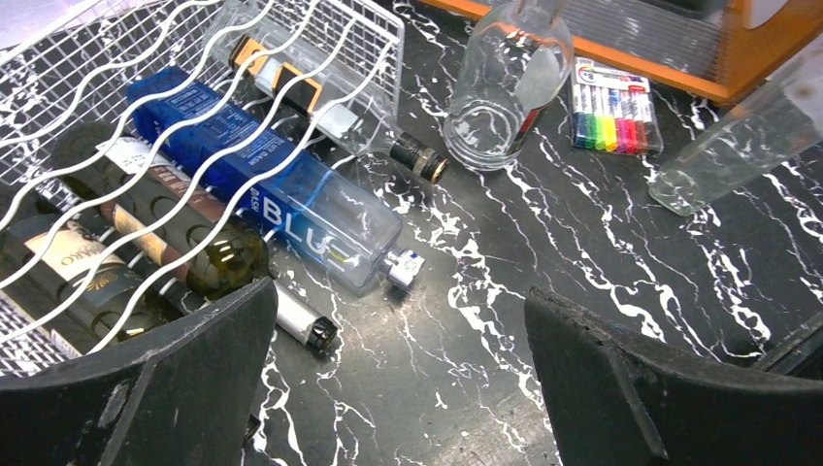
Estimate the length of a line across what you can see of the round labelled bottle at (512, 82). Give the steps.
True size ≈ 8.6 cm
Endpoints: (461, 67), (555, 95)
Apparent size = sqrt((555 - 461)^2 + (95 - 67)^2) = 98 px
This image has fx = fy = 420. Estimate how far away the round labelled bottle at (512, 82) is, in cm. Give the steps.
Distance = focal length * true size / apparent size = 420 * 8.6 / 98 = 36.9 cm
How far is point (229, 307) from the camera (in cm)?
11.2
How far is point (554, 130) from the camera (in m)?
0.498
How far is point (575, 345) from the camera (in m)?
0.104
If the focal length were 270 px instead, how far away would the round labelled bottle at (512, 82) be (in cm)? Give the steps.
Distance = focal length * true size / apparent size = 270 * 8.6 / 98 = 23.7 cm
